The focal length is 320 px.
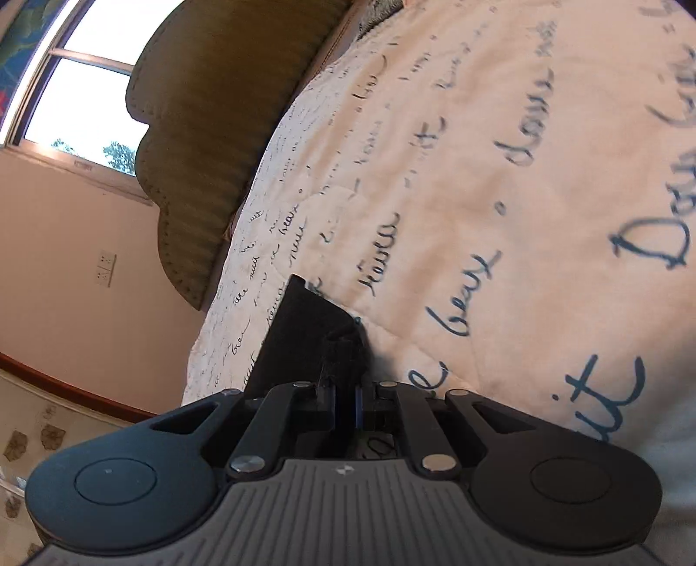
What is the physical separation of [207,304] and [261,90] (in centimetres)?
103.0

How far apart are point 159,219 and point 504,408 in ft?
4.958

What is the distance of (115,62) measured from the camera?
0.956m

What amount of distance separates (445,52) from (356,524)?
9.45 inches

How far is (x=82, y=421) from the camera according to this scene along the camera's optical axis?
1213mm

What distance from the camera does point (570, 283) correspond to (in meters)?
0.079

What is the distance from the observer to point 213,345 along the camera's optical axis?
0.526m

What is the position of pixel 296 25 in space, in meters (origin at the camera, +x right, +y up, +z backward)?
(-0.240, 1.294, -1.159)

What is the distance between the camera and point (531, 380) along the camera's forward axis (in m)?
0.084

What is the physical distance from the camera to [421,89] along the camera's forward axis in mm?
177

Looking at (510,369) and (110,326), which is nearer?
(510,369)

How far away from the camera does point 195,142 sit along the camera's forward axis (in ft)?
3.930

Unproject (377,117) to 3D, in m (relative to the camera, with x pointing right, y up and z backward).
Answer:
(0.023, 0.133, -0.219)

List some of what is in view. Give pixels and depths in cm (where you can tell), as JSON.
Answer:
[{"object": "black pants", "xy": [300, 335]}, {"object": "padded olive headboard", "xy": [226, 109], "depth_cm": 119.8}, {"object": "bright window", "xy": [74, 113]}]

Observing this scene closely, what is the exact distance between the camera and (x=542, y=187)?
0.302 ft

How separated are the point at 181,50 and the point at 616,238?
5.443ft

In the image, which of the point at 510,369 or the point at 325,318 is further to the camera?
the point at 325,318
